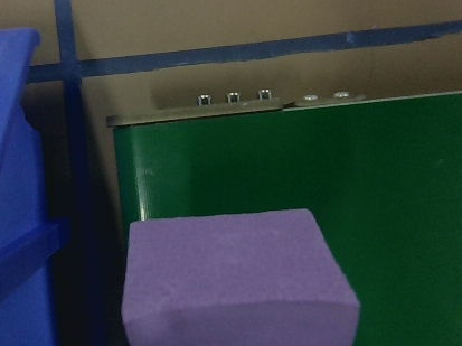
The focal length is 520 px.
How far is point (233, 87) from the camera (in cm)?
30.5
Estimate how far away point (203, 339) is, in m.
0.12
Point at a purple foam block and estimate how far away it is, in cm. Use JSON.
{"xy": [241, 305], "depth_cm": 11.5}
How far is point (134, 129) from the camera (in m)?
0.24
